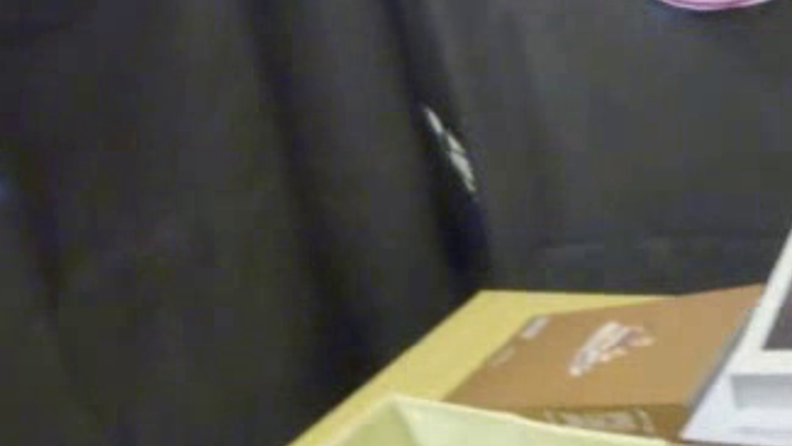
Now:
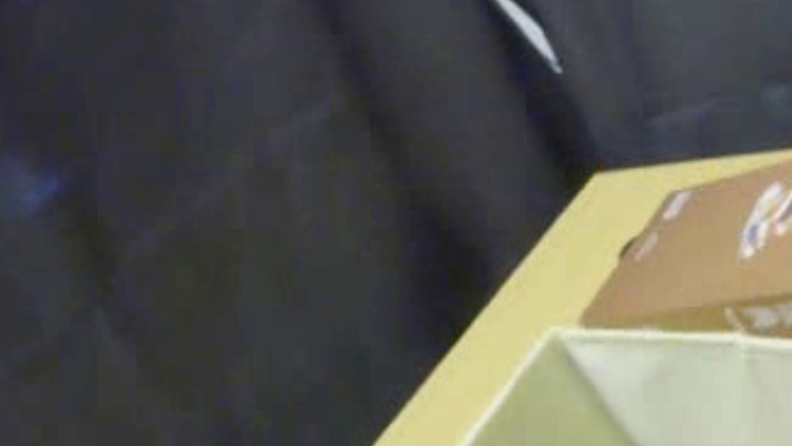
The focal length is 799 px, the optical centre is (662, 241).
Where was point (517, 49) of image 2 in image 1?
[440, 169]
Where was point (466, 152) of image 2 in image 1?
[375, 252]
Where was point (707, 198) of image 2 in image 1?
[560, 325]
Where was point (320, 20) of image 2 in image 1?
[275, 112]
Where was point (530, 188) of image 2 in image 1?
[422, 293]
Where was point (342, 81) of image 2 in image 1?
[282, 169]
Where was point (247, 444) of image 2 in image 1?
out of view
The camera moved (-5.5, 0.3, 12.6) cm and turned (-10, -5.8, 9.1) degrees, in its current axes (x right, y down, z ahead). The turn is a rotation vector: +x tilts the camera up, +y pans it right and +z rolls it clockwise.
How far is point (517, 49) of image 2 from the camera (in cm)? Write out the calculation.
Match in image 1: (440, 169)
Lens distortion: too large to triangulate
Estimated depth ≈ 97.7 cm
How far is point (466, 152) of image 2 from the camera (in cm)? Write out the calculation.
Match in image 1: (375, 252)
Lens distortion: too large to triangulate
Estimated depth ≈ 90.7 cm
